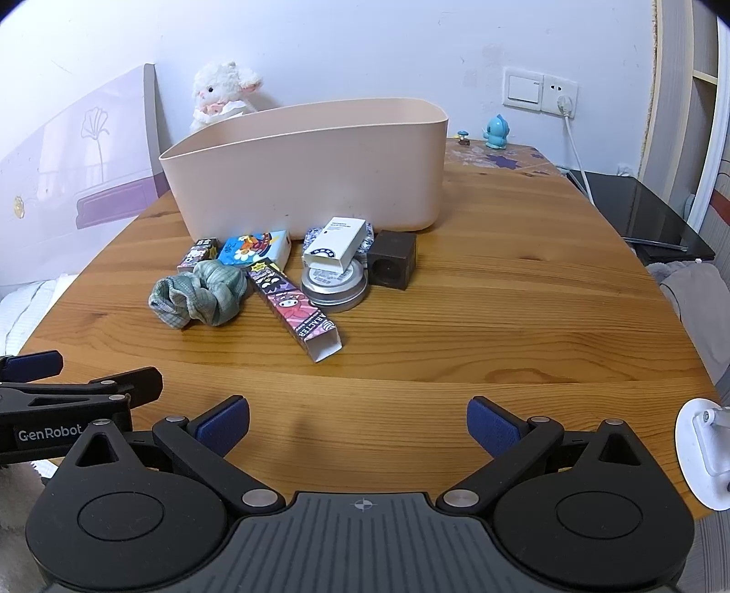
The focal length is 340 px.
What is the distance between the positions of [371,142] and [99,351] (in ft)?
1.009

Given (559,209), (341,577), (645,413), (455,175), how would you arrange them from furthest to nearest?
(455,175)
(559,209)
(645,413)
(341,577)

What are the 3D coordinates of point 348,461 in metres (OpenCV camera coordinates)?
(-0.006, 0.076, 0.176)

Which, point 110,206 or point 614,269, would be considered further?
point 110,206

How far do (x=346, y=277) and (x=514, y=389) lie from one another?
0.146 metres

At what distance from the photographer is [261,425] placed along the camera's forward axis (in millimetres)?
195

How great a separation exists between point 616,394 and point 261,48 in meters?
0.806

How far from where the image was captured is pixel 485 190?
0.419m

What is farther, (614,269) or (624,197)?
(624,197)

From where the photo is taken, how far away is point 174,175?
0.888 ft

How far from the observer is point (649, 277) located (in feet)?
0.894

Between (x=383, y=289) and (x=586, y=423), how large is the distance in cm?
18.4

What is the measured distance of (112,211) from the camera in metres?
0.705

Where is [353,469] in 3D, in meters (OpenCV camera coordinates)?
(-0.004, 0.079, 0.173)

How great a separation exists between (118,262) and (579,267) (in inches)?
21.42

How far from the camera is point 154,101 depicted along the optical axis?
0.598m

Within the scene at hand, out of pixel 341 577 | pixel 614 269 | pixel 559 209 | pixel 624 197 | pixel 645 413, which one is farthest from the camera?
pixel 624 197

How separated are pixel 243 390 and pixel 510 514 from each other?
19.5cm

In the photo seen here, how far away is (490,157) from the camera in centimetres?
53.1

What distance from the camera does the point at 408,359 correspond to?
22.5 centimetres

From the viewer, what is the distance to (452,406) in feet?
0.644

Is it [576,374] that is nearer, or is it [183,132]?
[576,374]

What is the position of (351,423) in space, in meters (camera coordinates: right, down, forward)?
(-0.006, 0.059, 0.194)
